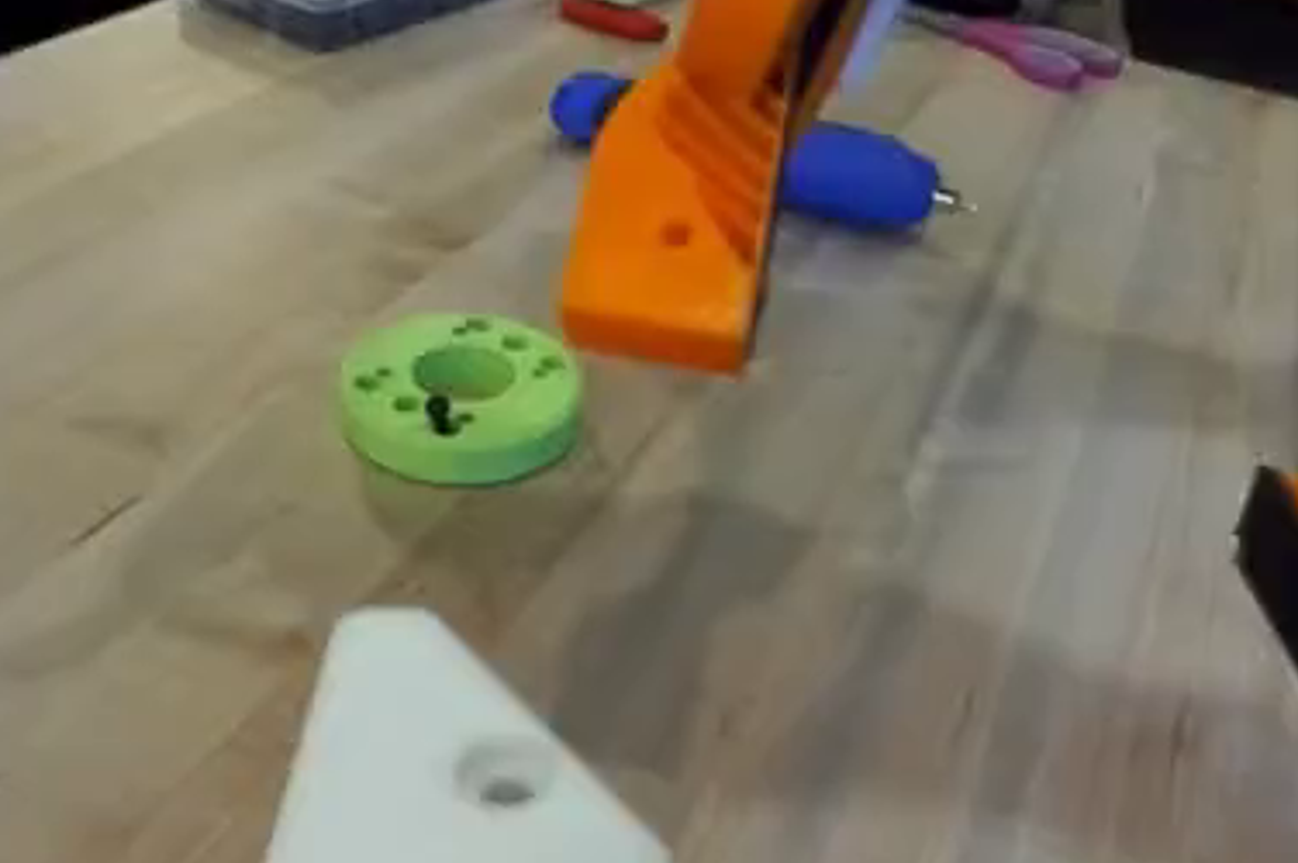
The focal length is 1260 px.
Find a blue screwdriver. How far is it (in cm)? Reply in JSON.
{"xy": [861, 181], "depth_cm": 60.9}
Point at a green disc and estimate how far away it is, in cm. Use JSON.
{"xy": [460, 381], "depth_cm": 47.9}
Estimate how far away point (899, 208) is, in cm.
61.1
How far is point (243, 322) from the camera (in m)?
0.509
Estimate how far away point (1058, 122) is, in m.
0.791
